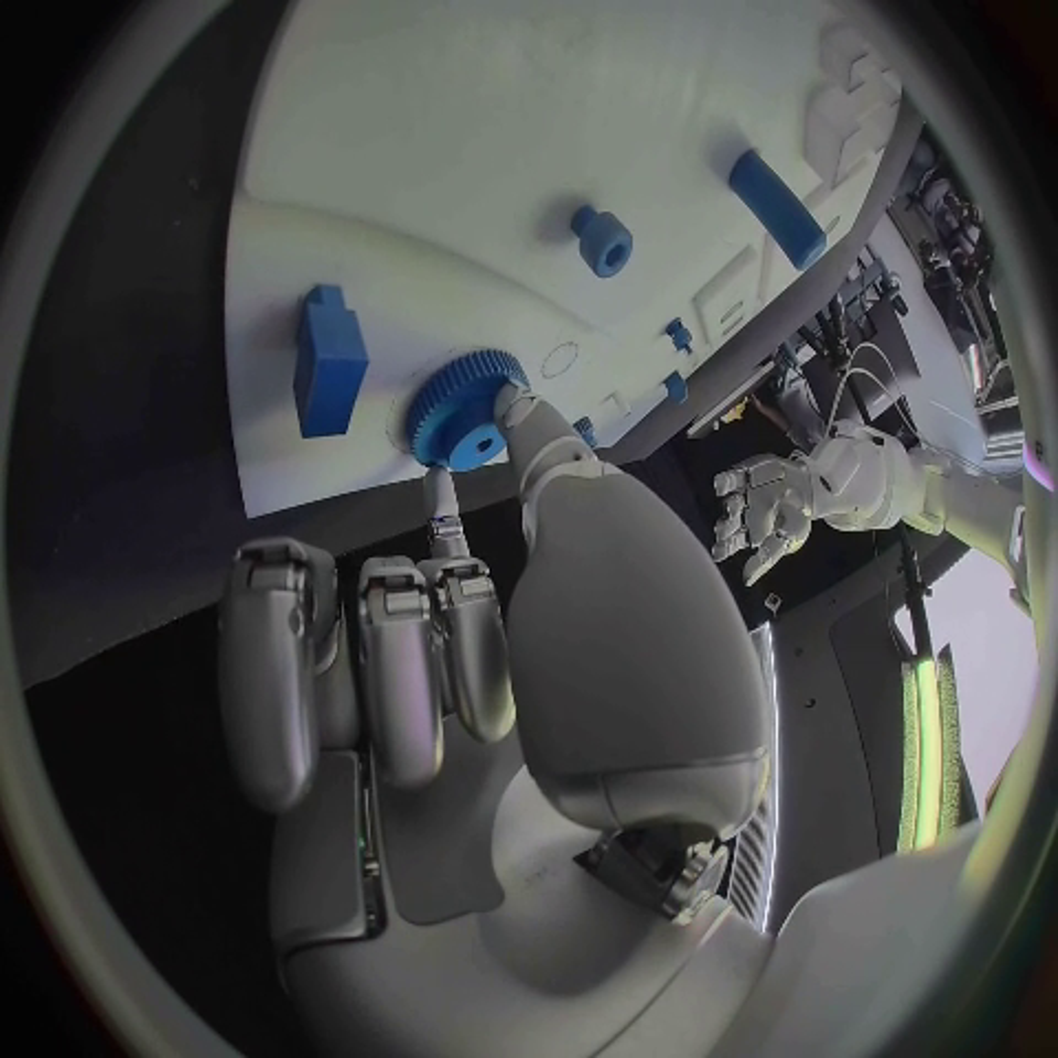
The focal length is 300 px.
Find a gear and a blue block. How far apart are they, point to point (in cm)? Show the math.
Gear: pixel (463, 406), depth ≈ 11.9 cm
Blue block: pixel (333, 360), depth ≈ 4.9 cm
Difference across the image ≈ 2.0 cm
Depth difference = 11.9 - 4.9 = 7.0 cm
Total distance = sqrt(difference across the image^2 + depth difference^2) = sqrt(2.0^2 + 7.0^2) = 7.3 cm
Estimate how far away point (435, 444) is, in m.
0.128
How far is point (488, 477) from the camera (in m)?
0.255
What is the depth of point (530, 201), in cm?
5.4
